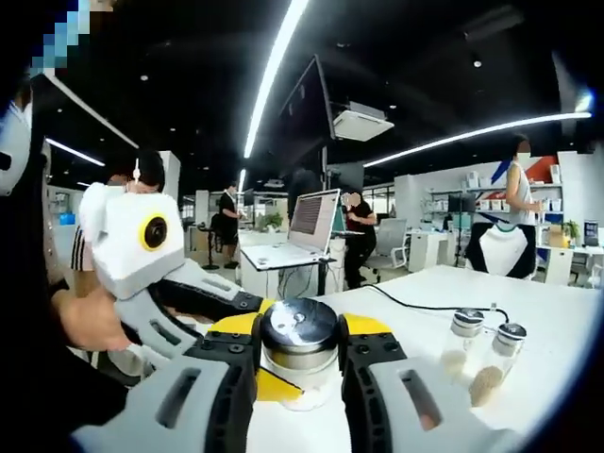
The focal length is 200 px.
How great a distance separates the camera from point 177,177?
15.103 feet

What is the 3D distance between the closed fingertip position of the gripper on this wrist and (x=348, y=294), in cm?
55.5

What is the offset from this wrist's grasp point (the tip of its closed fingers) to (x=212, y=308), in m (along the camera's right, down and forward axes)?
(-0.080, 0.010, 0.011)

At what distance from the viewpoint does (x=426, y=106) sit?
2.409 m

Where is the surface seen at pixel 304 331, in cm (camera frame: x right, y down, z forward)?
(0.3, 5.6, 9.5)

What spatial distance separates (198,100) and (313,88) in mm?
3125

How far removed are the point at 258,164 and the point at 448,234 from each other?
518.0 centimetres

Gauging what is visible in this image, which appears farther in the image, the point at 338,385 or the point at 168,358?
the point at 338,385

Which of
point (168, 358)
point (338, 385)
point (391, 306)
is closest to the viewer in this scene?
point (168, 358)

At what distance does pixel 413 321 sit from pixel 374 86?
3100 millimetres

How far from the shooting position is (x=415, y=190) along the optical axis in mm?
5055

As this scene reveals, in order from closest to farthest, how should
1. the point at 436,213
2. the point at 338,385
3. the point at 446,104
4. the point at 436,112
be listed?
the point at 338,385
the point at 446,104
the point at 436,112
the point at 436,213

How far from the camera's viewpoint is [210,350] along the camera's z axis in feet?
0.204

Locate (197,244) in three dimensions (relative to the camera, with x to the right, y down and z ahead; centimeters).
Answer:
(-273.9, 51.8, 487.9)

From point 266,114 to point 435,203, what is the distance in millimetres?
4804

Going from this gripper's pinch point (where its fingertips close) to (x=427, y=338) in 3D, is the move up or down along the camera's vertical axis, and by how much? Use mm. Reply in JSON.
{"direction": "down", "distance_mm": 192}

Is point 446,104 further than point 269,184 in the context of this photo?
No

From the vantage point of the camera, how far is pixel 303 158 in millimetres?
740

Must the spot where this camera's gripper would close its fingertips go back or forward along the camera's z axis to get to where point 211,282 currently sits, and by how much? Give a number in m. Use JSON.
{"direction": "forward", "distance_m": 0.024}

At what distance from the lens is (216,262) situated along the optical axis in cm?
394.1

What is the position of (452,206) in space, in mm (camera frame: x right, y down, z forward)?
(2823, -360, 2853)

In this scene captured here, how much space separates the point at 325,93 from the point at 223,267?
372.3 centimetres

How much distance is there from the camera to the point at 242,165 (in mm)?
5589

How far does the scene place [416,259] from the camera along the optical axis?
3000 mm

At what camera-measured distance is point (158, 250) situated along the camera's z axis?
11.6 cm

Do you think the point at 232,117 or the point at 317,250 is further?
the point at 232,117

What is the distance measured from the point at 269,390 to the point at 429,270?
1.038 metres
